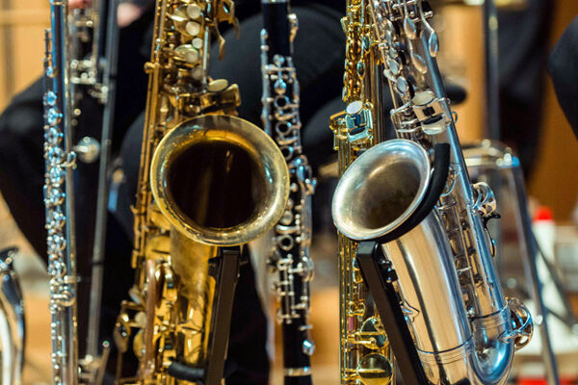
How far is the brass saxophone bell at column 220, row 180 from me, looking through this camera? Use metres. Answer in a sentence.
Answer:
The depth of the brass saxophone bell at column 220, row 180 is 1.40 meters.
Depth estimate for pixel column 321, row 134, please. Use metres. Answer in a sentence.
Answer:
Measured from the camera, pixel column 321, row 134 is 1.54 meters away.
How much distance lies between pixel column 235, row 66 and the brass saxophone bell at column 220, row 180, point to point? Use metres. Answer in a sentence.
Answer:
In the real scene, pixel column 235, row 66 and the brass saxophone bell at column 220, row 180 are separated by 0.21 meters, point to point.
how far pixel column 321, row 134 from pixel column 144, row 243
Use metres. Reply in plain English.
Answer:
Straight-line distance, pixel column 321, row 134 to pixel column 144, row 243: 0.25 meters.
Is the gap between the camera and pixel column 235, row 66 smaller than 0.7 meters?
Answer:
no
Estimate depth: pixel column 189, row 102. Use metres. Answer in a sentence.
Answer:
The range from the camera to pixel column 189, row 102 is 1.42 meters.
